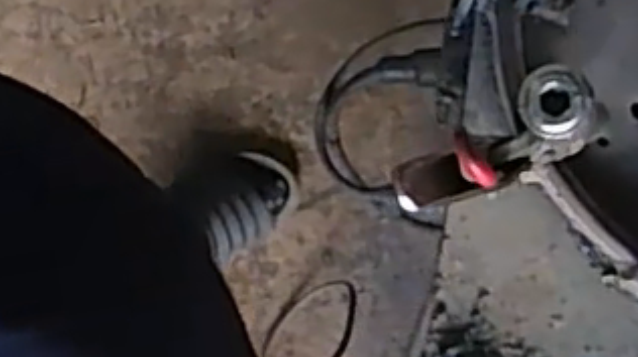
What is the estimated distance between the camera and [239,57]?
4.310 feet

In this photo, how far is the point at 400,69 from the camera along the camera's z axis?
0.927 m

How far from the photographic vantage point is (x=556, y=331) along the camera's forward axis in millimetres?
419

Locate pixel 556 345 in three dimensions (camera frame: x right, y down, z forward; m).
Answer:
(0.088, 0.062, 0.417)

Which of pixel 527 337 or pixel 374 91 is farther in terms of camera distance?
pixel 374 91

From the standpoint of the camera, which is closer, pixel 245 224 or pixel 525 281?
pixel 525 281

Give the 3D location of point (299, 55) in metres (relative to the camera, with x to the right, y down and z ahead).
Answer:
(-0.022, -0.141, 1.314)

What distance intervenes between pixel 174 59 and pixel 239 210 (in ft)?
0.678

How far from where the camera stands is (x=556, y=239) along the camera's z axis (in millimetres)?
426

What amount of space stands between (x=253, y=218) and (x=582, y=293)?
2.721 ft

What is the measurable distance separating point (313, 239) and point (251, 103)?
0.173 meters

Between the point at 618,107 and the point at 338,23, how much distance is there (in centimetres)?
90.0

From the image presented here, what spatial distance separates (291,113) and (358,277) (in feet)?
0.669

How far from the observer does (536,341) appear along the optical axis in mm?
417

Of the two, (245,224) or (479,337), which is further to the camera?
(245,224)

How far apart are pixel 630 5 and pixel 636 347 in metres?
0.137

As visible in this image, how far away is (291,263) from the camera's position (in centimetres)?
126.2

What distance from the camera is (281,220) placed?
4.169 feet

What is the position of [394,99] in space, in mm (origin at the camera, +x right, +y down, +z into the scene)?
(86, -89, 1292)

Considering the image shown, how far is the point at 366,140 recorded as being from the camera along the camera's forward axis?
1.297 meters

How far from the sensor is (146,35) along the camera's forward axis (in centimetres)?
133.4
